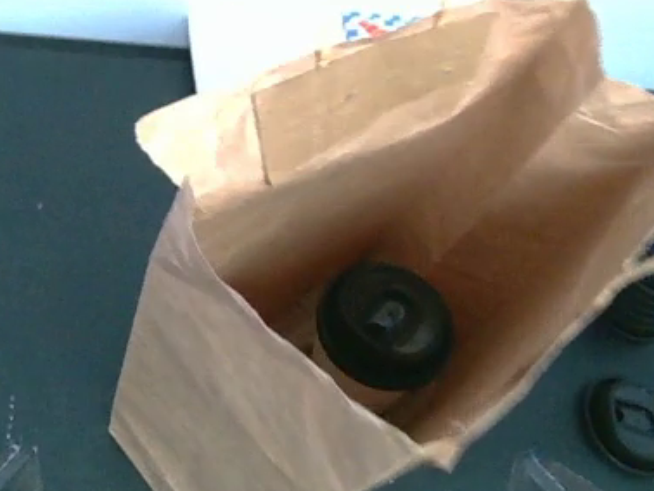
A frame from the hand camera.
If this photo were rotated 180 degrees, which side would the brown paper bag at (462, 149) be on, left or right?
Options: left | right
left

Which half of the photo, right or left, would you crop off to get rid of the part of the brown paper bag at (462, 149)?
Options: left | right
right

